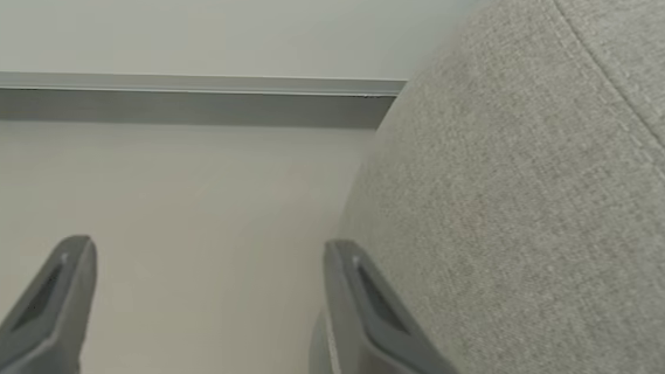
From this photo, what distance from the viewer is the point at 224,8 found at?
1.717 ft

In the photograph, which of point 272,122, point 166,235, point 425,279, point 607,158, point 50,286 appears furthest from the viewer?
point 272,122

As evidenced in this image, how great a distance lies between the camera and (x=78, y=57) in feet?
1.74

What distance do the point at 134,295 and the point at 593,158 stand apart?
0.38 metres

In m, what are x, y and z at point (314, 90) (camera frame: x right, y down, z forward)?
(-0.019, -0.100, 0.611)

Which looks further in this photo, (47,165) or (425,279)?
(47,165)

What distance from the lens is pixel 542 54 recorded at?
8.84 inches

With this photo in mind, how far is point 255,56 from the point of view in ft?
1.86

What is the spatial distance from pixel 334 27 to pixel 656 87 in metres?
0.40

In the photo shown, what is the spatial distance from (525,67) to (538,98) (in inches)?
0.68

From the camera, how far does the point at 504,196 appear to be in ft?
0.68

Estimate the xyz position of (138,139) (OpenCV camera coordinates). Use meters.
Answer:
(-0.208, -0.052, 0.599)

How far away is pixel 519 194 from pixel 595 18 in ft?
0.23

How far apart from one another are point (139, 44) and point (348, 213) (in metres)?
0.31

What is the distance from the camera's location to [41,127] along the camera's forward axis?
58.7 cm

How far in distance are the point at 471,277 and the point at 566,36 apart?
9.0 centimetres

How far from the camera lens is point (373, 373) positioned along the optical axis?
8.6 centimetres

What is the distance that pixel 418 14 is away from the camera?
1.859ft

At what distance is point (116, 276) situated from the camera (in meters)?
0.48

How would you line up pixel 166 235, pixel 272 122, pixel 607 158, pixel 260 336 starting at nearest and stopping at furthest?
1. pixel 607 158
2. pixel 260 336
3. pixel 166 235
4. pixel 272 122

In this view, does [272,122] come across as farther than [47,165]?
Yes

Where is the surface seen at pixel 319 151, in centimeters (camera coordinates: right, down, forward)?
(-1.5, -3.8, 63.2)

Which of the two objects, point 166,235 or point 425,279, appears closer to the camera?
point 425,279
